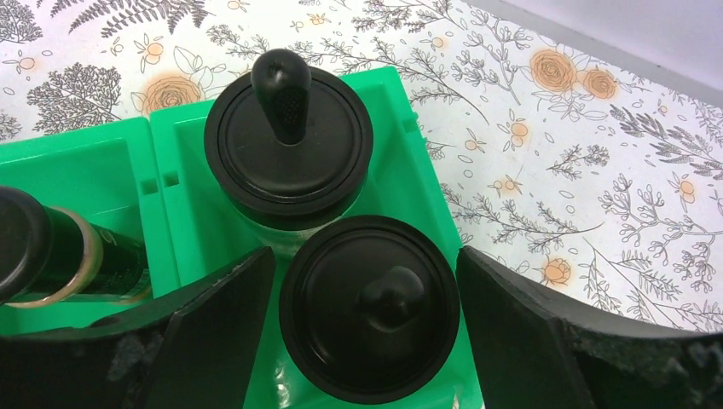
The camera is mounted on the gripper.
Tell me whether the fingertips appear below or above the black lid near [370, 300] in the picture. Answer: above
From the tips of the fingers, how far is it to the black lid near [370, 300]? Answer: 0.039 meters
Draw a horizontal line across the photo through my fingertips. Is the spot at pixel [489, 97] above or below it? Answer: above
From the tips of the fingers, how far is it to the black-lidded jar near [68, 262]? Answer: 0.109 meters
